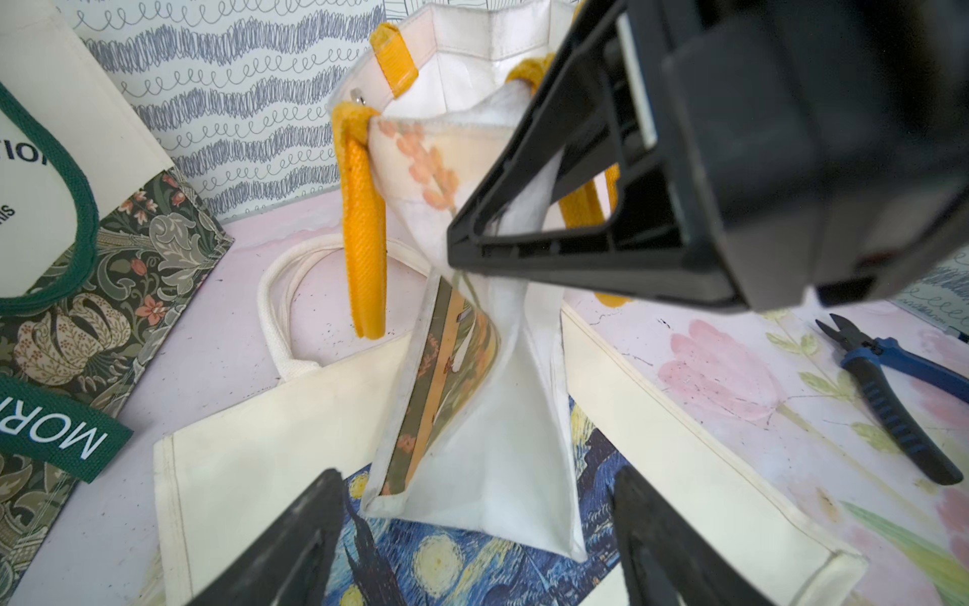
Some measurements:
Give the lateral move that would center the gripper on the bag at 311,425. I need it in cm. 13.8 centimeters left.
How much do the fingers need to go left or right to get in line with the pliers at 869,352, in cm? 37.0 centimeters right.
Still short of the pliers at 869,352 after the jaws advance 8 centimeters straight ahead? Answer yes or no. Yes.
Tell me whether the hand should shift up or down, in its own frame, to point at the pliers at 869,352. Down.
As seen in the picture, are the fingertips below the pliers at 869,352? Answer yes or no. Yes.
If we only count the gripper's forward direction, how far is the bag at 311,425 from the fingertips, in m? 0.144 meters.
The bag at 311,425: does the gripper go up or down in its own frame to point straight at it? Down.
